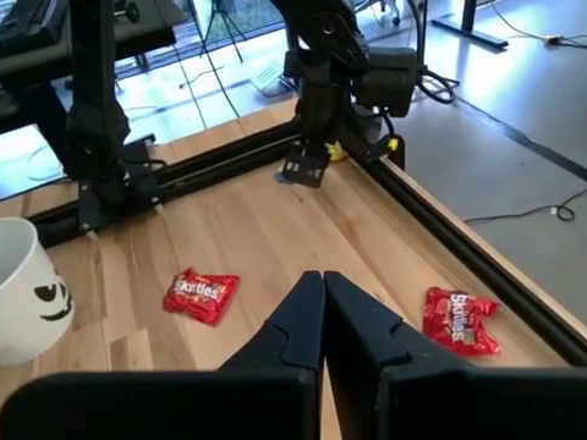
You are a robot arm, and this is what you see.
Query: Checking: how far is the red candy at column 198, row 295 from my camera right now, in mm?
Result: 470 millimeters from the camera.
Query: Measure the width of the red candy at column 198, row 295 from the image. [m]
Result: Somewhere near 0.052 meters.
